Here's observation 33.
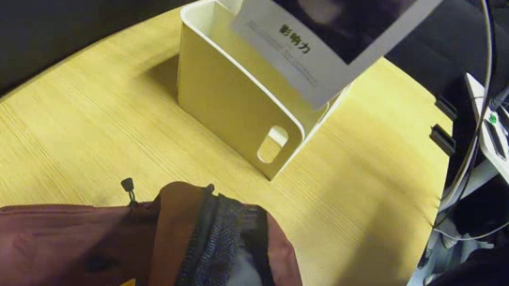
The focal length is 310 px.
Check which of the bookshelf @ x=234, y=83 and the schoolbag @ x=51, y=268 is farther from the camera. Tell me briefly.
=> The bookshelf is farther.
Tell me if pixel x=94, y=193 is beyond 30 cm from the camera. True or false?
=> True.
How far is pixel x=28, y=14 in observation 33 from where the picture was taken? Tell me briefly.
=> About 29.9 cm from the camera.
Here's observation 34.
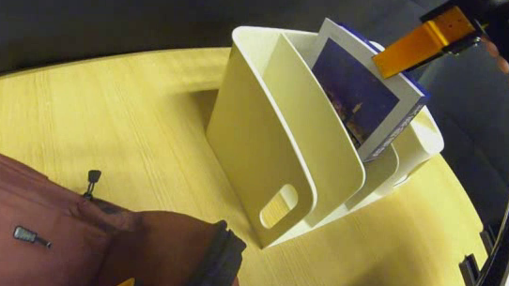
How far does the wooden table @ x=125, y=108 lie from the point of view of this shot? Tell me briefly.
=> Looks like 43.8 cm.
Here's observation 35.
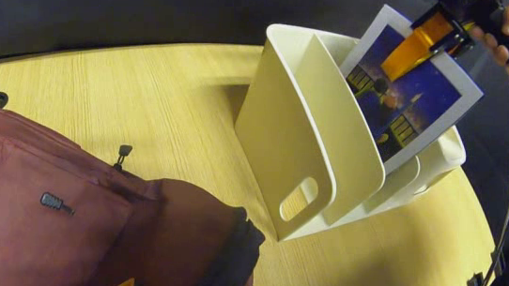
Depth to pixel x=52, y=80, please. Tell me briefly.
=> Maybe 41.9 cm.
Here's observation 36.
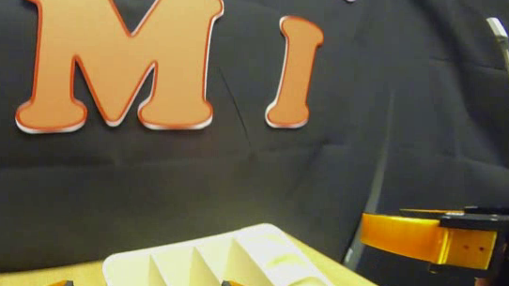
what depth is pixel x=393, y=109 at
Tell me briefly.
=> About 113.5 cm from the camera.
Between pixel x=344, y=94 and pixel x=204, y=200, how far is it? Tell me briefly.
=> The distance is about 56.7 cm.
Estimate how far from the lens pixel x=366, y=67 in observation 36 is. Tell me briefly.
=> Looks like 98.4 cm.
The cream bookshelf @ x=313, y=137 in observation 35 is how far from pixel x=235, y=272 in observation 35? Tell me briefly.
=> approx 21.8 cm
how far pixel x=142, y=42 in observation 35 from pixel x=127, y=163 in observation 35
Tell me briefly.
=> Roughly 29.4 cm.
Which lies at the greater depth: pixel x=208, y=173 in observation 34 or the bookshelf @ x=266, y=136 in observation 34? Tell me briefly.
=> Pixel x=208, y=173 in observation 34 is the farther one.
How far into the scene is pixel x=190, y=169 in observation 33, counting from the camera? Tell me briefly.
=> 43.4 cm or so.
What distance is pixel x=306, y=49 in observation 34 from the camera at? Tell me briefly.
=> The depth is 44.4 cm.
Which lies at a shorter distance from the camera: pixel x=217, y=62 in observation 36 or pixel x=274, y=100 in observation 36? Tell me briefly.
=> pixel x=217, y=62 in observation 36
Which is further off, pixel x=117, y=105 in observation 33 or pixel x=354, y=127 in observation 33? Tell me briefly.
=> That would be pixel x=354, y=127 in observation 33.
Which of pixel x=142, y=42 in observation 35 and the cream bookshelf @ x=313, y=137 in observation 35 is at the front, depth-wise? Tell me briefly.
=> The cream bookshelf @ x=313, y=137 in observation 35 is closer.
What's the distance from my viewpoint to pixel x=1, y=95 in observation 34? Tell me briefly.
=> Close to 36.2 cm.
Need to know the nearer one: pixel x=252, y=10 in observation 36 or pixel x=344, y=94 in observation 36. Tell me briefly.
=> That would be pixel x=252, y=10 in observation 36.
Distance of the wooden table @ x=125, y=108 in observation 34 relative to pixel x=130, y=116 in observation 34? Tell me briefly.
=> Around 2.0 cm, point to point.
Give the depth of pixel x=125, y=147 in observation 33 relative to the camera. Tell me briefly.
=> I'd say 41.8 cm.
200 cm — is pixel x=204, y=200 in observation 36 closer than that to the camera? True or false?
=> True.
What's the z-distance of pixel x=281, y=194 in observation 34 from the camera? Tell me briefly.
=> I'd say 43.1 cm.
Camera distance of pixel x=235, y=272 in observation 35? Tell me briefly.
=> Its depth is about 11.5 cm.
